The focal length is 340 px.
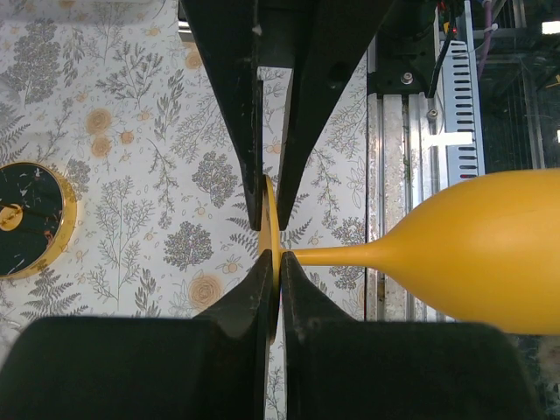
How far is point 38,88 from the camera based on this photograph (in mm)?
504

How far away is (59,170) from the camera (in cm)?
46.3

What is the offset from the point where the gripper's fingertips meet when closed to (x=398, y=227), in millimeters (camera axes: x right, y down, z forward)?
(58, -12, 9)

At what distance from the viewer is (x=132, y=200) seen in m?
0.436

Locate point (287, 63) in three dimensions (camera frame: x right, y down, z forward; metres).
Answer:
(0.002, -0.049, 0.110)

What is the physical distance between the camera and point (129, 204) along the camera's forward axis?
1.428ft

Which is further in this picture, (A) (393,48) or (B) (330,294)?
(A) (393,48)

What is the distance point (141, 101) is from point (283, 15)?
0.438m

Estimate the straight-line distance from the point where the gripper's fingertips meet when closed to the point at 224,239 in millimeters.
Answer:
265

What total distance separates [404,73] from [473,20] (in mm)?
121

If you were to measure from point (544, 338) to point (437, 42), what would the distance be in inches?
14.07

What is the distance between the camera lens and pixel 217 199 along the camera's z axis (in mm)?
419

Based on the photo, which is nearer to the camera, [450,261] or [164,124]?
[450,261]

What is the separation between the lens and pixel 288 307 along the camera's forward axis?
86 millimetres

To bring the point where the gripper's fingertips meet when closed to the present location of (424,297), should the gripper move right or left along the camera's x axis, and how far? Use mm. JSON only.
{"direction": "right", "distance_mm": 69}

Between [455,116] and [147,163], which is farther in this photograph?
[147,163]

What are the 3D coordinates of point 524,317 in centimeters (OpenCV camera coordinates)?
(10.2, 4.3, 14.1)

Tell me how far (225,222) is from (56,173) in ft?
0.799

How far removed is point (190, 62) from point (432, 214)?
43.6 cm

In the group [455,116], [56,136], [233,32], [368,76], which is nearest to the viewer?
[233,32]

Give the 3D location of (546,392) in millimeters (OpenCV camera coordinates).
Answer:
(247, 166, 315)

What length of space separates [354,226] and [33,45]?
22.24 inches

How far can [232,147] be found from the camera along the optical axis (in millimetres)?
434

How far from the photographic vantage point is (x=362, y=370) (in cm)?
3.2

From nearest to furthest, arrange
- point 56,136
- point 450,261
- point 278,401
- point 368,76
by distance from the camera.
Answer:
point 450,261 → point 278,401 → point 368,76 → point 56,136

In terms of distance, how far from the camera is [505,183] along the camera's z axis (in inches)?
5.72

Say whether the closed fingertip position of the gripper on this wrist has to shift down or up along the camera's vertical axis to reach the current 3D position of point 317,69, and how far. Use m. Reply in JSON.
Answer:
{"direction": "up", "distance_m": 0.063}
